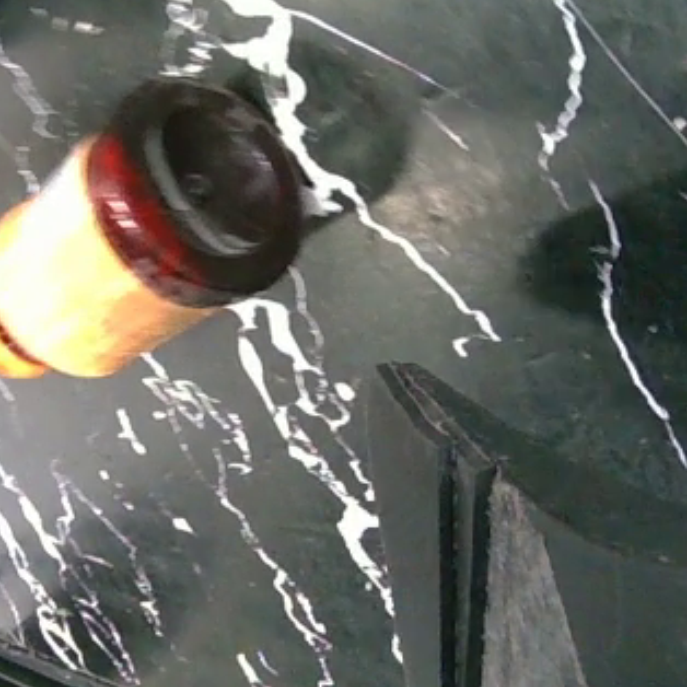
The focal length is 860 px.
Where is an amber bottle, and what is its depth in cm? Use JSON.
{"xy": [167, 217], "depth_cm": 14.9}
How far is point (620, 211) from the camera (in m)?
0.14
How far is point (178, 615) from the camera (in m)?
0.30
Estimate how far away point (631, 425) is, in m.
0.15
